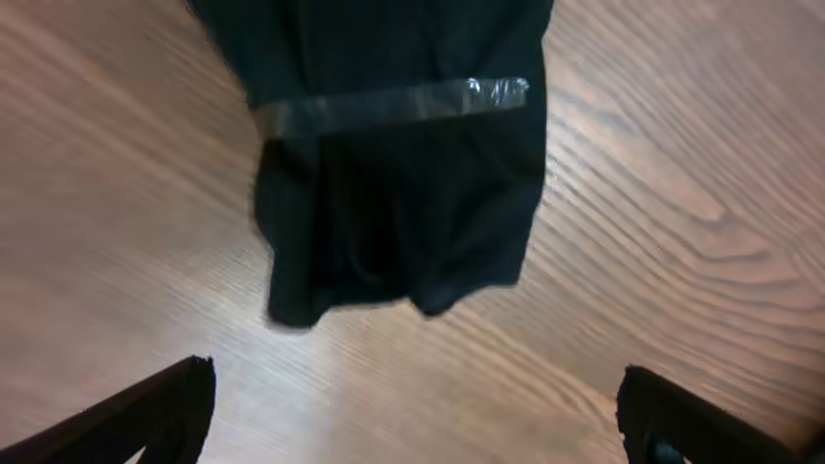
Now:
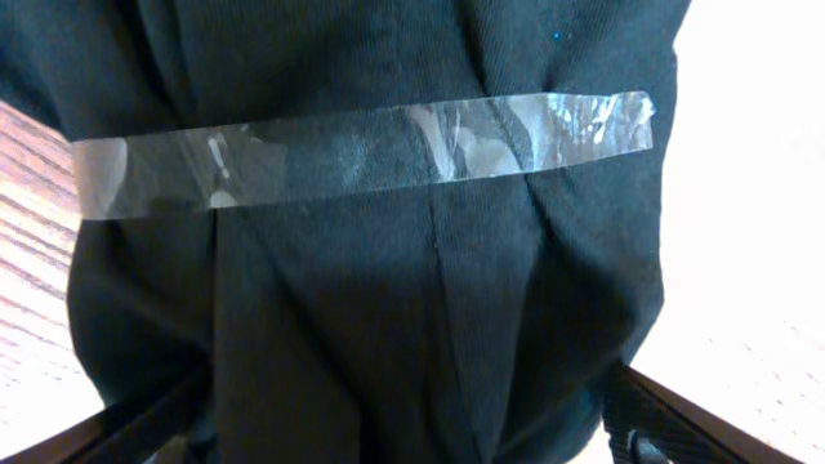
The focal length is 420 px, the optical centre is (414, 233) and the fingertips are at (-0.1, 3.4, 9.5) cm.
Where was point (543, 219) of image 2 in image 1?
[469, 137]
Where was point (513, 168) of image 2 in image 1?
[454, 114]
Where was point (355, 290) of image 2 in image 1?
[387, 169]
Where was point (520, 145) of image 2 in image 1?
[456, 103]
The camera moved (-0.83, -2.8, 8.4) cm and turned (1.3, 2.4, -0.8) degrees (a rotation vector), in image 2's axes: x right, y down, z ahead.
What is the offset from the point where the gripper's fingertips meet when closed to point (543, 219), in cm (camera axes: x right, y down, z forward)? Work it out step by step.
In image 1: (469, 137)
Lens distortion: small
With the camera's turn undone = (469, 137) rotated by (-1.3, -2.4, 0.8) degrees = (452, 148)
Parallax in x = 452 - 543 = -91 px
Pixels from centre = 452 - 414 = 38 px
Depth = (focal length * move right - pixels from centre * move ahead) / parallax = (420 * (-0.83) - 38 * 8.4) / (-91) = (-348.6 - 319.2) / (-91) = -667.8 / (-91) = 7.3 cm
Right of the camera = (x - centre x) * depth / focal length = (543 - 414) * 7.3 / 420 = 2.2 cm
Down from the camera = (y - centre y) * depth / focal length = (219 - 233) * 7.3 / 420 = -0.2 cm
Offset = (right, down, depth) - fingertips = (2.2, -0.2, 7.3) - (-0.1, 3.4, 9.5) = (2.3, -3.6, -2.2) cm
Is that point where the fingertips would close? no
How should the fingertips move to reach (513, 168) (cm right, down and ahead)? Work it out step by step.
In image 1: (454, 114)
Lens distortion: small
With the camera's turn undone = (454, 114) rotated by (-1.3, -2.4, 0.8) degrees = (438, 125)
Parallax in x = 438 - 513 = -75 px
Pixels from centre = 438 - 414 = 24 px
Depth = (focal length * move right - pixels from centre * move ahead) / parallax = (420 * (-0.83) - 24 * 8.4) / (-75) = (-348.6 - 201.6) / (-75) = -550.2 / (-75) = 7.3 cm
Right of the camera = (x - centre x) * depth / focal length = (513 - 414) * 7.3 / 420 = 1.7 cm
Down from the camera = (y - centre y) * depth / focal length = (168 - 233) * 7.3 / 420 = -1.1 cm
Offset = (right, down, depth) - fingertips = (1.7, -1.1, 7.3) - (-0.1, 3.4, 9.5) = (1.8, -4.5, -2.2) cm
Is that point where the fingertips would close? no
